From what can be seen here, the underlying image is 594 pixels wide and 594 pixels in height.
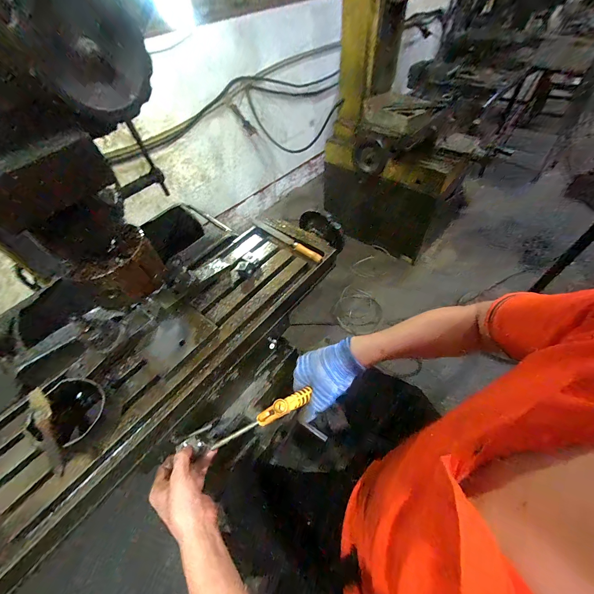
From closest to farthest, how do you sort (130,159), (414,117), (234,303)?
(234,303) → (414,117) → (130,159)

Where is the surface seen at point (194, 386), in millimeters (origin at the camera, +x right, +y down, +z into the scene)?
(-184, 161, 491)

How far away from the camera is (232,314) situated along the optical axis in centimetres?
56.6

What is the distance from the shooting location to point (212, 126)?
1.584 metres

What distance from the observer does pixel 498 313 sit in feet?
1.177

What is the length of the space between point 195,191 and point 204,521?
180.9 centimetres

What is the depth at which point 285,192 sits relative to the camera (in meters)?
2.346

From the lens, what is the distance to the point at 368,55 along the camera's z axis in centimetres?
113.3

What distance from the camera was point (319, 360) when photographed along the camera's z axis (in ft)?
1.289

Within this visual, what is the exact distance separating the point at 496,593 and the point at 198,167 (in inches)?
76.59

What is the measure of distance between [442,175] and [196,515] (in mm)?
1532

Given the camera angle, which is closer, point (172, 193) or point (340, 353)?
point (340, 353)

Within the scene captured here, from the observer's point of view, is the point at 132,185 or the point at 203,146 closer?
the point at 132,185

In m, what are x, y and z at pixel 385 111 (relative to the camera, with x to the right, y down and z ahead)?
(0.353, -0.736, 1.082)

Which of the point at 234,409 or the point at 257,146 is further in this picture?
the point at 257,146

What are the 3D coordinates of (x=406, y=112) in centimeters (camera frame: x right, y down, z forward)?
(42.1, -71.1, 105.3)

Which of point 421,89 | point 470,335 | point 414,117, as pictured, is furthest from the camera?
point 421,89

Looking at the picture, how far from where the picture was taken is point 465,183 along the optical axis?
1.265m

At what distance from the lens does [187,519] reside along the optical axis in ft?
1.071

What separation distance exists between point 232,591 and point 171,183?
183.6cm

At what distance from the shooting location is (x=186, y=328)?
20.83 inches

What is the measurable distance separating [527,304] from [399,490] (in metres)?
0.275

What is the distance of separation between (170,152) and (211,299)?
135.5cm
